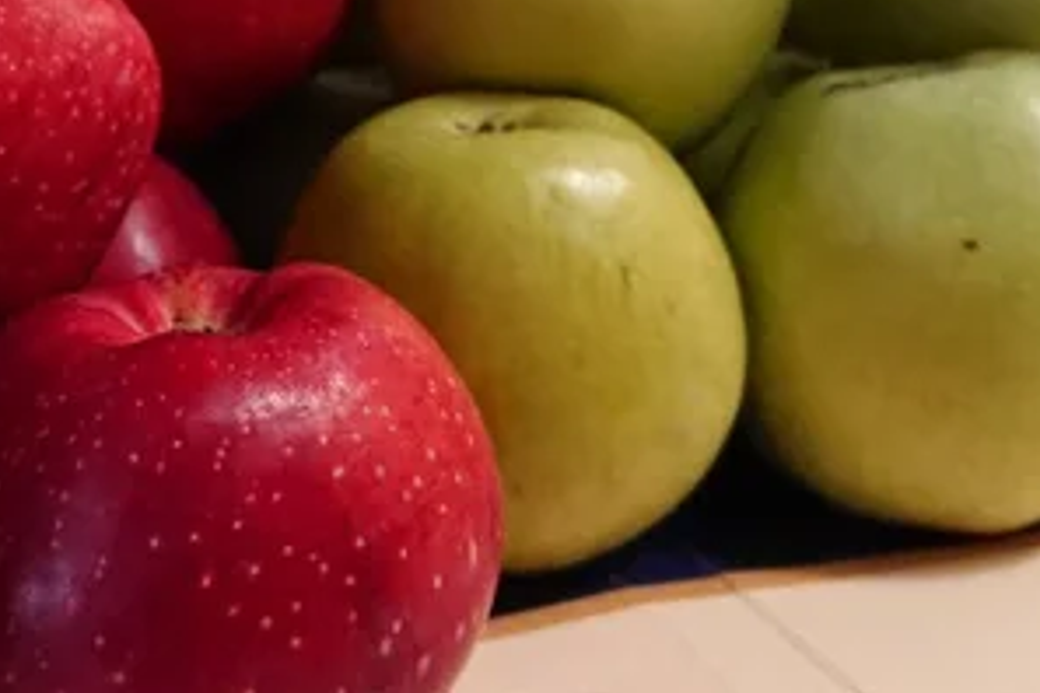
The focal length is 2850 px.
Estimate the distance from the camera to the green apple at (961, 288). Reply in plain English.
Its depth is about 47.9 centimetres.
